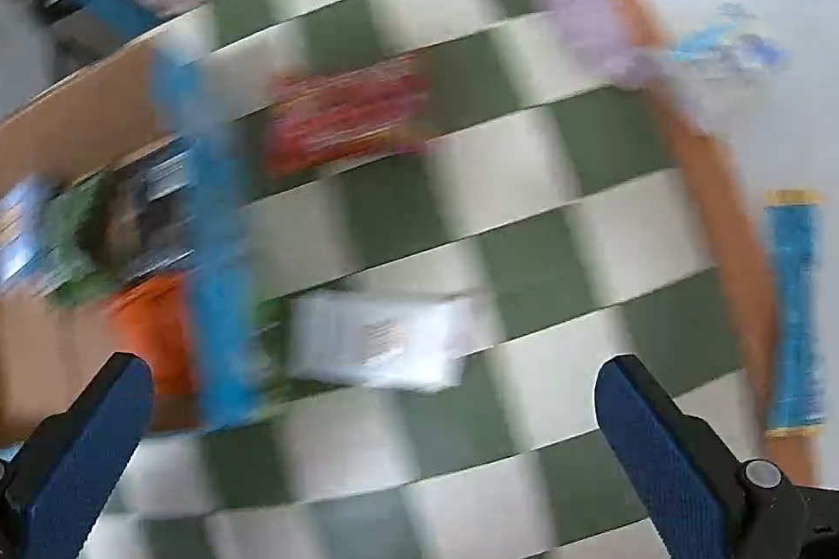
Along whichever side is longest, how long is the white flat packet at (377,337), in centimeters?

It comes to about 13.3cm.

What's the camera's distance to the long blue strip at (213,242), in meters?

I'd estimate 0.291m.

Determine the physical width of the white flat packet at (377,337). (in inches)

I'd put it at 2.5in.

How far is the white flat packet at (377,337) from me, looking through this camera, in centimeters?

It's 35.1cm away.

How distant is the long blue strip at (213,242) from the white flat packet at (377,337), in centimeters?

Roughly 12.9cm.

